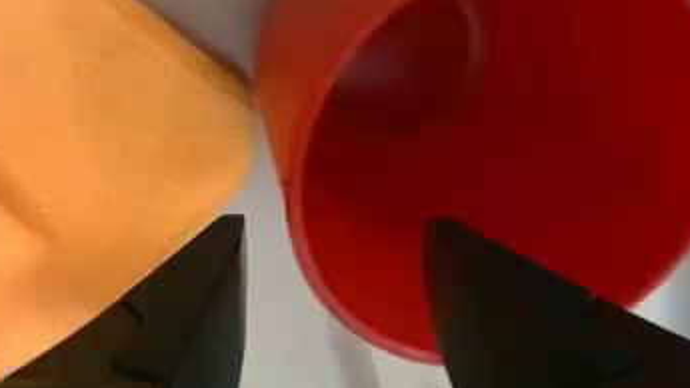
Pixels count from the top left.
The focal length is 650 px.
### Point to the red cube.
I don't see a red cube.

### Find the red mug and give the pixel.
(513, 107)

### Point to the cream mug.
This image doesn't seem to have a cream mug in it.

